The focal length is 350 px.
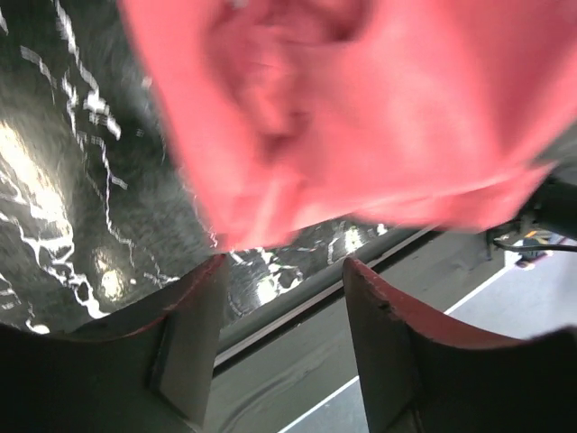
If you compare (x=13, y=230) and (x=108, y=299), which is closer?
(x=13, y=230)

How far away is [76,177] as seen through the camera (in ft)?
0.682

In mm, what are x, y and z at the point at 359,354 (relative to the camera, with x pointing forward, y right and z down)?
(122, 24, 47)

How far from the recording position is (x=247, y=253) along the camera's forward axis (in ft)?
0.926

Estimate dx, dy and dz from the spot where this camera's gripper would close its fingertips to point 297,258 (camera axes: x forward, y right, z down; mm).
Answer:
(159, 9, 14)

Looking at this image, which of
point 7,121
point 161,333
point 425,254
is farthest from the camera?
point 425,254

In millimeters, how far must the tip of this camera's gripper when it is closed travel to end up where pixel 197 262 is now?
135

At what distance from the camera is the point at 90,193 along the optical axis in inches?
8.45

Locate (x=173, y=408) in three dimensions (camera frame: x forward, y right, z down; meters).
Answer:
(0.084, -0.028, 0.046)

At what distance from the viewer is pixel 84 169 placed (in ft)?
0.684

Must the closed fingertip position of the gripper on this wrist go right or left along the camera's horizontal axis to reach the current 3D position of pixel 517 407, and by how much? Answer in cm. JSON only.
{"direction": "right", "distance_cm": 3.0}

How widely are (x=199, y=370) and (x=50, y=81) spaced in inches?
6.91

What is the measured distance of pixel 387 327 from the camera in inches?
3.42

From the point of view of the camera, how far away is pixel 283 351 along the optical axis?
339 mm

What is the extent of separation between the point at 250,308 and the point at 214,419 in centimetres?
11.9

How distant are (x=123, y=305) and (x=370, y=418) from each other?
20.5cm

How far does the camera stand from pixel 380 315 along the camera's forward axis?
93 mm

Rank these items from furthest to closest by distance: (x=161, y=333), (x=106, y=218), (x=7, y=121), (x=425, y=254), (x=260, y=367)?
1. (x=425, y=254)
2. (x=260, y=367)
3. (x=106, y=218)
4. (x=7, y=121)
5. (x=161, y=333)

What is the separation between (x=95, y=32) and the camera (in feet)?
0.617

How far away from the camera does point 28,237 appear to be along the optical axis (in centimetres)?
20.8

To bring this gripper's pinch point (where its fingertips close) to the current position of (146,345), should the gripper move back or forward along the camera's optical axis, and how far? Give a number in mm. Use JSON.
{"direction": "back", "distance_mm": 81}

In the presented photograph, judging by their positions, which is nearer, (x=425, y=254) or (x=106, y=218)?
(x=106, y=218)

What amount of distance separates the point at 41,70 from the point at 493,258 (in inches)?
19.48

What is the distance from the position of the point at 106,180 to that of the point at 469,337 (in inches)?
8.46

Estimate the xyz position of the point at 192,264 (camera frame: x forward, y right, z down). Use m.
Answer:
(0.264, -0.073, 0.034)

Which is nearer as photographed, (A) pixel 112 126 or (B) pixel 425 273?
(A) pixel 112 126

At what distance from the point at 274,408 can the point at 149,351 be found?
0.336 m
